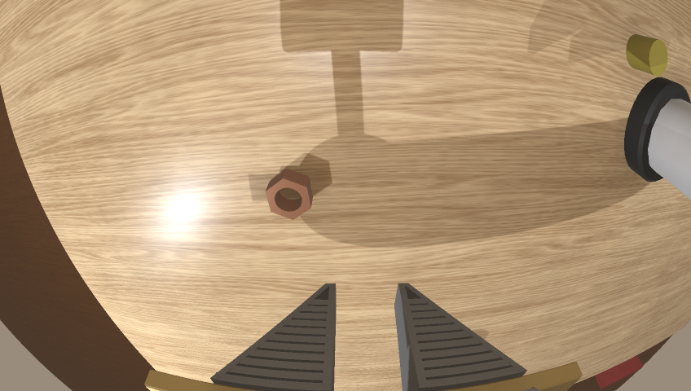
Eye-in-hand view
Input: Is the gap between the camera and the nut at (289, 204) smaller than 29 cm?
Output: yes
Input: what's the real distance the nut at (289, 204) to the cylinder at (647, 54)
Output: 26.7 cm
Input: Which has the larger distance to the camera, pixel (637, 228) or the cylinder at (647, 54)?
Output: pixel (637, 228)
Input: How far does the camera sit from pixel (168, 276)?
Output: 24.0 cm
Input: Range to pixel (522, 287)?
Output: 25.3 cm
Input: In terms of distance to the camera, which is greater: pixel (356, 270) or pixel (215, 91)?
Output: pixel (356, 270)
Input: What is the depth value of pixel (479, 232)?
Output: 21.6 cm
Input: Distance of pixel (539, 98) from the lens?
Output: 16.2 cm
